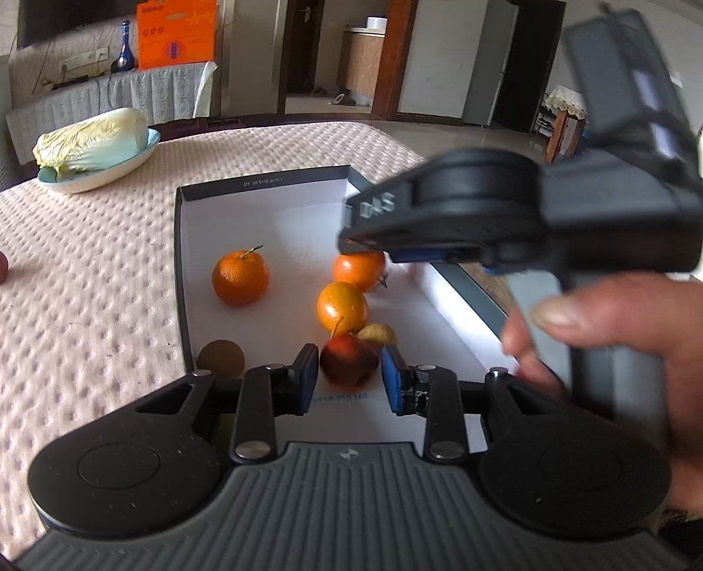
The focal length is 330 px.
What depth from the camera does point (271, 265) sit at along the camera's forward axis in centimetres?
25.1

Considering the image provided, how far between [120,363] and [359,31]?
3.50m

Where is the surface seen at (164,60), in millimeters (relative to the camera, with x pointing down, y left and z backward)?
(-1064, 919, -1168)

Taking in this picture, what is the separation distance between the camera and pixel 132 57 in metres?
1.21

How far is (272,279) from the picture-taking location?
0.24m

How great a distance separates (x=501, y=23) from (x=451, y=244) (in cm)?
355.7

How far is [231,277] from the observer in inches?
7.75

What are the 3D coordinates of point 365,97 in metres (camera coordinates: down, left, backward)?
(-1.729, -0.140, -2.867)

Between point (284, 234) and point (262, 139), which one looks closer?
point (284, 234)

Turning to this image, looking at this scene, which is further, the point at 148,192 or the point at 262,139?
the point at 262,139

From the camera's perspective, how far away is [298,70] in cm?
293.3

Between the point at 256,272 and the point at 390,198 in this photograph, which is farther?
the point at 256,272

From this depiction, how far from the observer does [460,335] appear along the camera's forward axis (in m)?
0.21

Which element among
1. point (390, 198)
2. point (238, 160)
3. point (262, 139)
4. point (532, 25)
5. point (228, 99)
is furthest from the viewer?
point (532, 25)

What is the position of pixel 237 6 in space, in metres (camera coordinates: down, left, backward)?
(-1.617, 0.682, -1.388)

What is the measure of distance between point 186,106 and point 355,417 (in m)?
1.76

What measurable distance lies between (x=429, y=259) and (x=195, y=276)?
0.17 m

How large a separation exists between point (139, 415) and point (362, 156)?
0.46 metres

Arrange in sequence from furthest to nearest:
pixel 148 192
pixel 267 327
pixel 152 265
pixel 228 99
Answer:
pixel 228 99
pixel 148 192
pixel 152 265
pixel 267 327

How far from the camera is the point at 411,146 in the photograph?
83.37 inches

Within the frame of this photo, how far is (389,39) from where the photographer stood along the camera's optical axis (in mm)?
2146

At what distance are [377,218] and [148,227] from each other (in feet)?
0.86

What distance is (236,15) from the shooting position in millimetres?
1426
